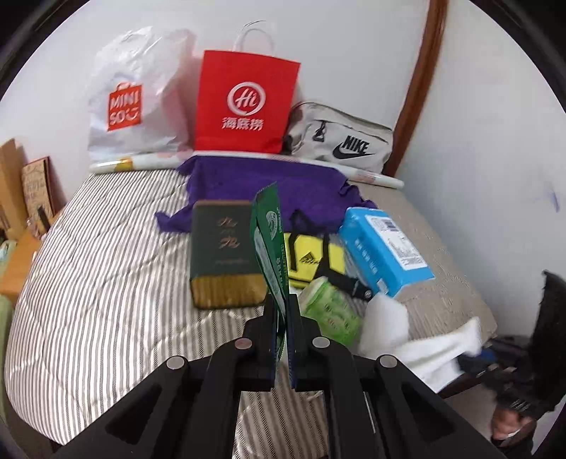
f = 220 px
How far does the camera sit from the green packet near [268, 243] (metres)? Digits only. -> 0.09
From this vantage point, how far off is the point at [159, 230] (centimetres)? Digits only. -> 29
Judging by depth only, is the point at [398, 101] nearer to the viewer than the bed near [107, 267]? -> No
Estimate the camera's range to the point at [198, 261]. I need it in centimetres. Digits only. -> 19
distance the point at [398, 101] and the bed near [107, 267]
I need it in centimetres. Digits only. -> 97
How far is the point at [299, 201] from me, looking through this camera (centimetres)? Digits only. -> 41
